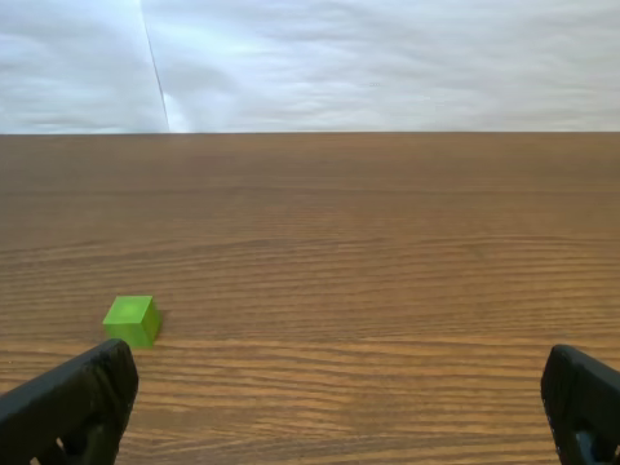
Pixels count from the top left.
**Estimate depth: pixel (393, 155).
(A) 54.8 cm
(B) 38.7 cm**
A

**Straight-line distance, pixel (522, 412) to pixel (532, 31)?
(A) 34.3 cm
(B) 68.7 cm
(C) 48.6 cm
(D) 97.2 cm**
C

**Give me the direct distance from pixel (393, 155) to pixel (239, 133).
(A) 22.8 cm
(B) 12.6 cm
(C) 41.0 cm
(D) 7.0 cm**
A

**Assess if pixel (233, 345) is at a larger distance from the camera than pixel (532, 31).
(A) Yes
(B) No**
B

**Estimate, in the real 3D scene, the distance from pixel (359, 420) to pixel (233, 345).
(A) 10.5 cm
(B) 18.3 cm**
A

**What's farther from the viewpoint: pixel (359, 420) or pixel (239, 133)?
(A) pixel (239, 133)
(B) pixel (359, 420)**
A

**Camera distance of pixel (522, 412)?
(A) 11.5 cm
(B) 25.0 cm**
B

